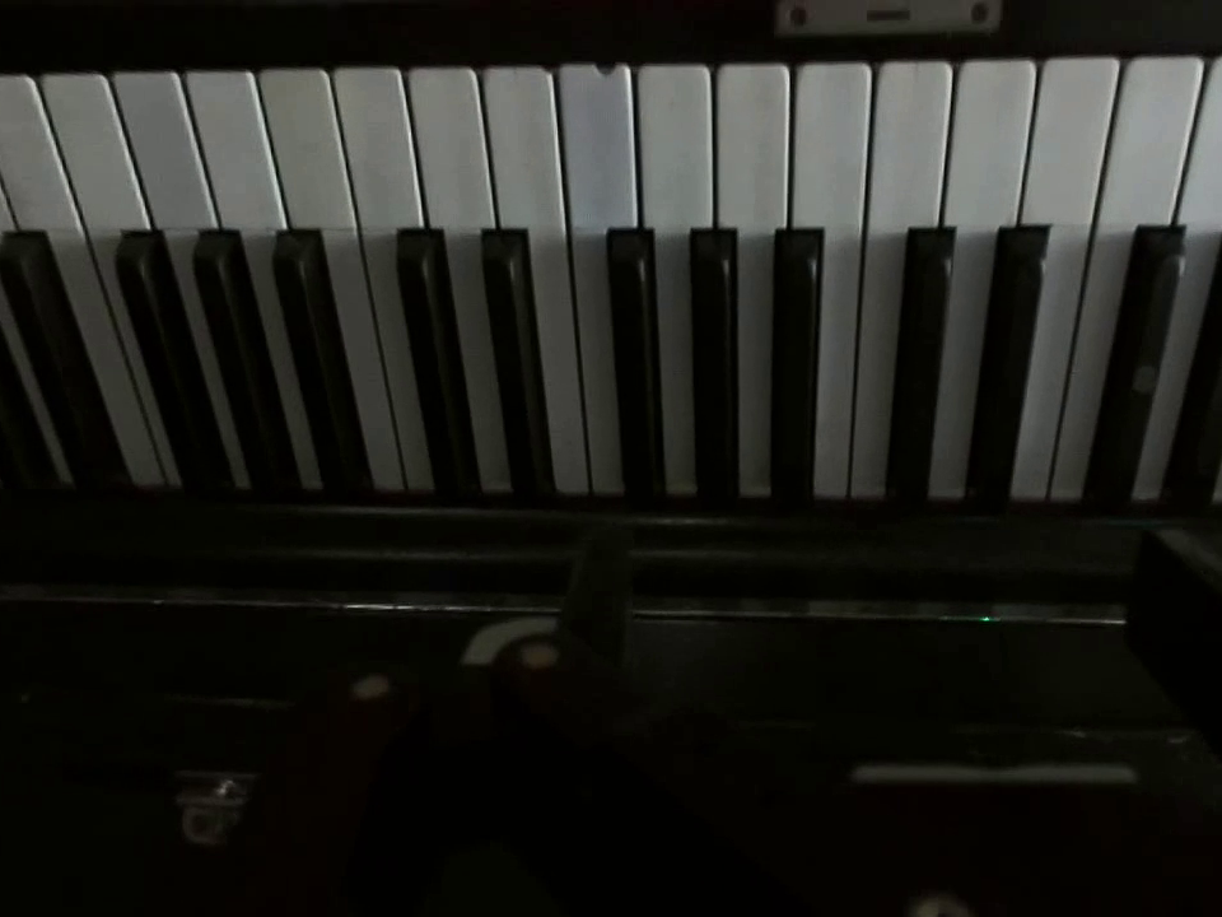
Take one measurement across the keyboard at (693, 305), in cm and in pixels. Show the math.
Physical size ≈ 15.0 cm
Opposite edges: (693, 63), (693, 504)
Size in the image = 504 − 63 = 441 px
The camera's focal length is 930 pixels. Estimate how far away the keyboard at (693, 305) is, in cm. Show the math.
Distance from the camera = focal length × physical size ÷ size in the image = 930 × 15.0 ÷ 441 = 31.6 cm
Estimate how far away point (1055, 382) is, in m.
0.316
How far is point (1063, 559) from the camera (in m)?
0.316
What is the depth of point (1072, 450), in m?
0.327
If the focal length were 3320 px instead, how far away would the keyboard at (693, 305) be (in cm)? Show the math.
Distance from the camera = focal length × physical size ÷ size in the image = 3320 × 15.0 ÷ 441 = 112.9 cm
